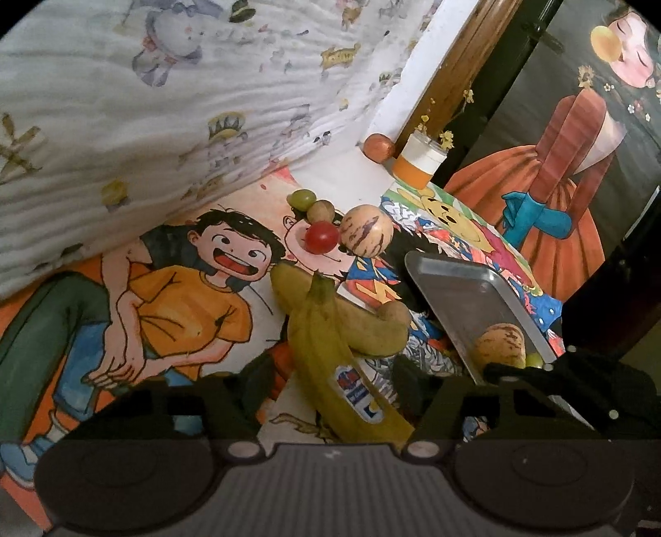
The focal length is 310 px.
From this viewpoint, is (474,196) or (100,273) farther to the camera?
(474,196)

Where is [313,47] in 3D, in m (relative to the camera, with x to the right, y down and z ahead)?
(-0.014, -0.176, 0.175)

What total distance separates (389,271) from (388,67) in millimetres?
289

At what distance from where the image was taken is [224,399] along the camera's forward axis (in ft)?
0.266

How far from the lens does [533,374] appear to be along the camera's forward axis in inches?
6.64

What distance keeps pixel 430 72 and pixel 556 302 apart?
1.745 ft

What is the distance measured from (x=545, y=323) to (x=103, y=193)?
1.811 feet

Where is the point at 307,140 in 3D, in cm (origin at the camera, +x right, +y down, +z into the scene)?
(-2.8, -16.1, 31.0)

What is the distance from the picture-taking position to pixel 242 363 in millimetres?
161

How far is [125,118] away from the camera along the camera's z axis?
3.63 inches

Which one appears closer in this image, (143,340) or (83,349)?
(83,349)

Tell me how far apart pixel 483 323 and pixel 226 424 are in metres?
0.319

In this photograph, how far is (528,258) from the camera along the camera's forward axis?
836 millimetres

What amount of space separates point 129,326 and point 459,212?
0.618 meters

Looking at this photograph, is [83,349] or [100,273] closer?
[83,349]

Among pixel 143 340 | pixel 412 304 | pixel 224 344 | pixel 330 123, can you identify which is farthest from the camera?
pixel 330 123

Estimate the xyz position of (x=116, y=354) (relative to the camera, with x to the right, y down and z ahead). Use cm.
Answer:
(-10.8, 3.4, 12.3)

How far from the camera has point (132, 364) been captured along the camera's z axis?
12.5 centimetres

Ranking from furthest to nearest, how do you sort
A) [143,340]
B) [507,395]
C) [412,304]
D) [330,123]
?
[330,123]
[412,304]
[143,340]
[507,395]

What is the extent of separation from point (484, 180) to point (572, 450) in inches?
35.58

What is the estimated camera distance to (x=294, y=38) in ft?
0.488

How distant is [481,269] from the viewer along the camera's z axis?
394 millimetres

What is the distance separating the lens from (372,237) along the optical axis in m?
0.276
